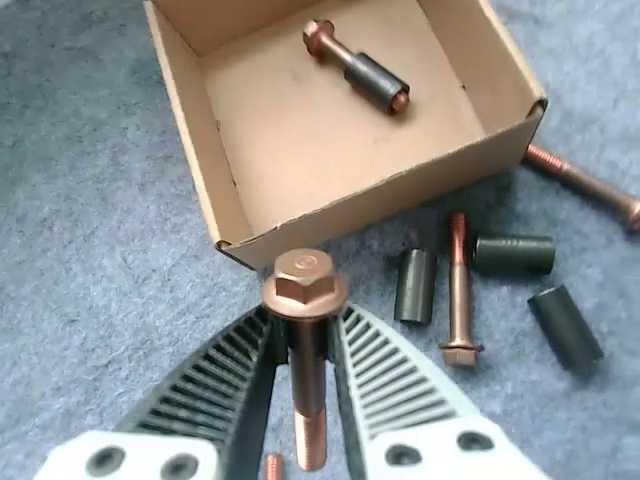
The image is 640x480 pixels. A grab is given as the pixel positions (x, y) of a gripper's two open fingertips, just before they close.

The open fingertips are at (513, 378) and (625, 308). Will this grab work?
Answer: Yes

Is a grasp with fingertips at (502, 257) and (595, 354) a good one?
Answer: No

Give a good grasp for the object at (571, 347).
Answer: [[519, 344], [601, 310]]

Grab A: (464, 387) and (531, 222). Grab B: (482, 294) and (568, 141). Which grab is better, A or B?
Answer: A

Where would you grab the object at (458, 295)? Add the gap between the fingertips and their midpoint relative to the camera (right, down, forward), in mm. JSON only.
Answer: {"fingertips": [[437, 373], [551, 229]], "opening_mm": 88, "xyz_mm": [84, 29, 215]}

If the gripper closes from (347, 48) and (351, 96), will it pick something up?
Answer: No

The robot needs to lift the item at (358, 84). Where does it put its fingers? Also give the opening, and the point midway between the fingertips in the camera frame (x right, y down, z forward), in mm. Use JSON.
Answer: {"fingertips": [[333, 100], [381, 52]], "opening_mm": 40, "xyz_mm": [22, -95, 262]}

